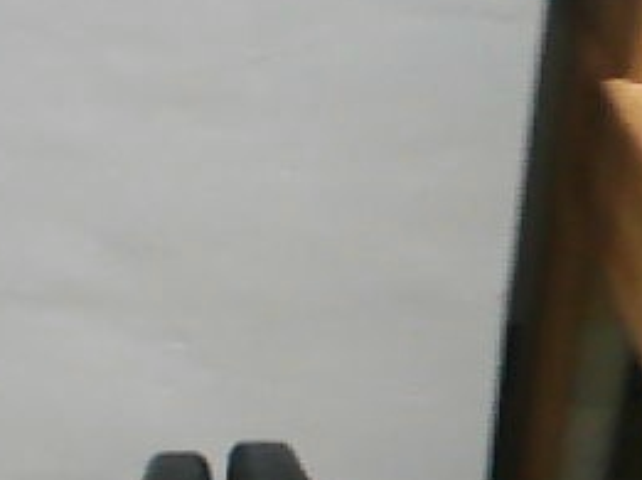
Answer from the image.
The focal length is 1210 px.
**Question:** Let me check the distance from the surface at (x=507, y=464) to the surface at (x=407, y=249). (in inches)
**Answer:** 16.4in

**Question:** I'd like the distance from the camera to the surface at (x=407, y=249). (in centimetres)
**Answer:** 94.0cm

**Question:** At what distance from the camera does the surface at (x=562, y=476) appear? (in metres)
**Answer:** 1.340m

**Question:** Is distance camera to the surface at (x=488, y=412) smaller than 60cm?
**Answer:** nope

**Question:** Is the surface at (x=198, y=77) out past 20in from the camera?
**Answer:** yep

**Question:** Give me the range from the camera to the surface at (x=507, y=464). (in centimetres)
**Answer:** 127.1cm

